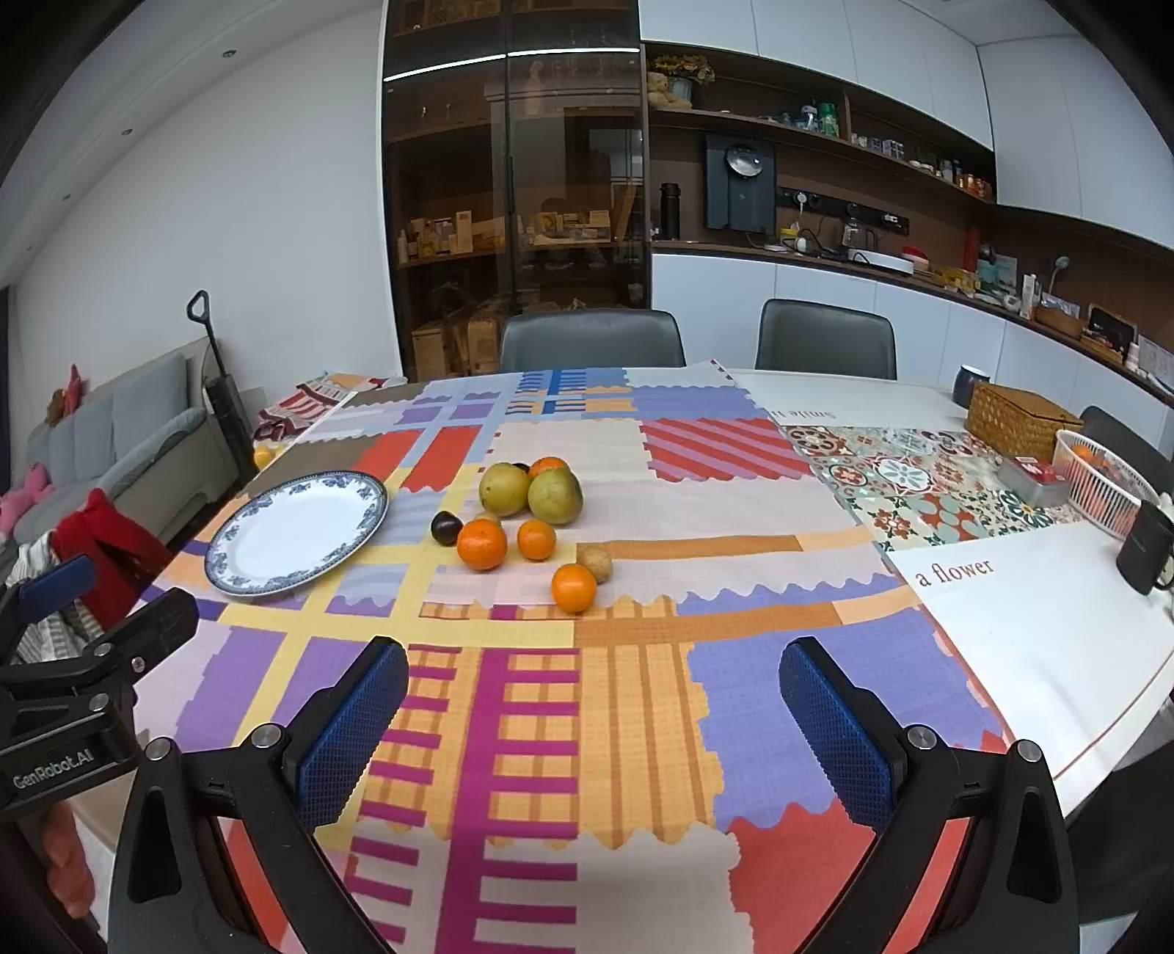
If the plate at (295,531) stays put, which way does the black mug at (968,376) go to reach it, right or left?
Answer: left
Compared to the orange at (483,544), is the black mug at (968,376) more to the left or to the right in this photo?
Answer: right
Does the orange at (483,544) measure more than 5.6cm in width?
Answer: no
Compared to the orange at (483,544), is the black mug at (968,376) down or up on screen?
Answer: up
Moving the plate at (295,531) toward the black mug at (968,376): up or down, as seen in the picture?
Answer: up
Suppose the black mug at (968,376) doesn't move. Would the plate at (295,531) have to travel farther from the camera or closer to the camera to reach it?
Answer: farther
